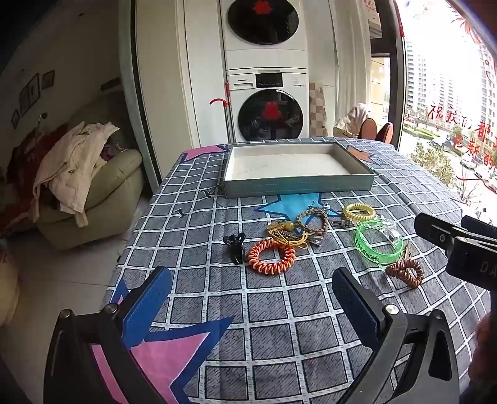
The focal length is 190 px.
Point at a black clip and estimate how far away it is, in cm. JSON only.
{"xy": [235, 241], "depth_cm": 22.9}
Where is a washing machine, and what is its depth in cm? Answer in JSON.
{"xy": [270, 101], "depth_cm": 122.4}
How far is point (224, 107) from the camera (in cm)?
105.4
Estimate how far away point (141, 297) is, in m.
0.074
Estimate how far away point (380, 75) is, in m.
0.919
